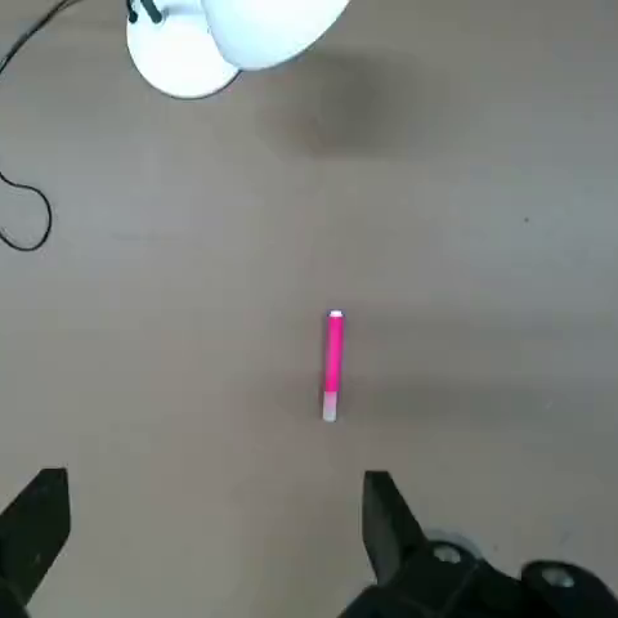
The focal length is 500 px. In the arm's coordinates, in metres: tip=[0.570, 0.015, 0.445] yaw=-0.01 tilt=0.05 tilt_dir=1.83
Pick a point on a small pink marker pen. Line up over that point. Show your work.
Small pink marker pen: pixel (336, 316)
Spot straight below the gripper: (249, 328)
Gap right in the picture: about 0.101 m
Gap up in the picture: about 0.016 m
Picture right, in the arm's axes = (cos(yaw), sin(yaw)) = (cos(-0.01), sin(-0.01)) = (1.000, -0.010)
Picture up, in the arm's axes = (-sin(yaw), cos(yaw)) = (0.010, 1.000)
Move = gap right * picture right + gap up * picture up = 0.101 * (1.000, -0.010) + 0.016 * (0.010, 1.000) = (0.101, 0.015) m
Goal = tip + move = (0.570, 0.015) + (0.101, 0.015) = (0.671, 0.030) m
Length of the move = sqrt(0.101^2 + 0.015^2) = 0.102 m
Lined up already (within 0.02 m)? 0.102 >= 0.02, so no
